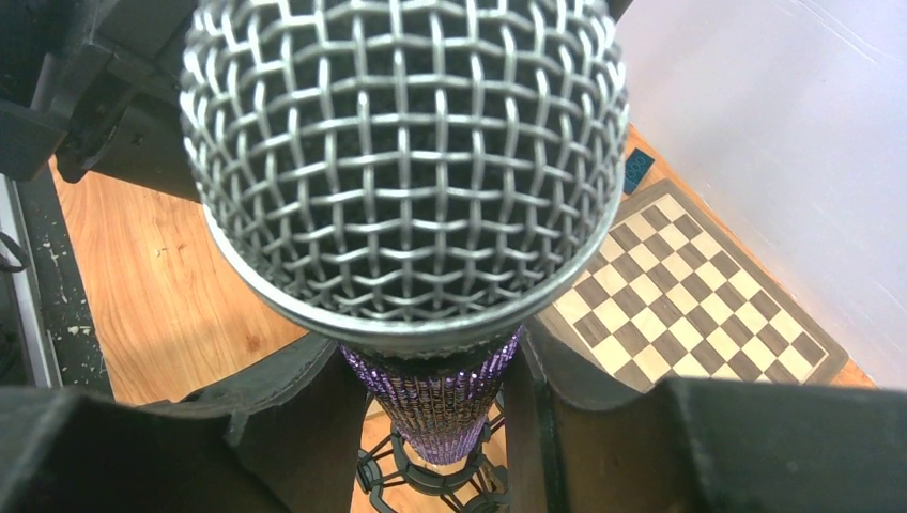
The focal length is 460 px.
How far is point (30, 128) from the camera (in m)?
0.164
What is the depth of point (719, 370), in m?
0.473
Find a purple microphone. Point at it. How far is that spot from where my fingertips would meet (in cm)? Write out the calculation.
Where the fingertips would meet: pixel (430, 309), depth ≈ 14.9 cm
Purple microphone: pixel (404, 125), depth ≈ 5.0 cm
Forward = object depth − fingertip depth = 5.0 − 14.9 = -9.9 cm
Right of the fingertips ≈ 0.1 cm
Down from the fingertips ≈ -3.2 cm
Distance = √(forward² + right² + down²) = √((-9.9)² + 0.1² + (-3.2)²) = 10.4 cm
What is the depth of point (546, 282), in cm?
6.5
